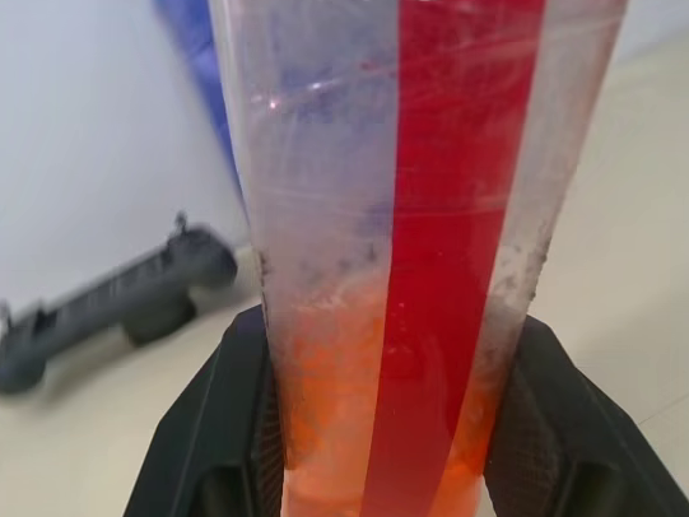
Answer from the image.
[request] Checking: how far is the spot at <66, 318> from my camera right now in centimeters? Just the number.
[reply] 38.8
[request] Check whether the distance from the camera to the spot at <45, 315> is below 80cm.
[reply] yes
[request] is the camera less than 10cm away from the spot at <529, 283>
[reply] yes
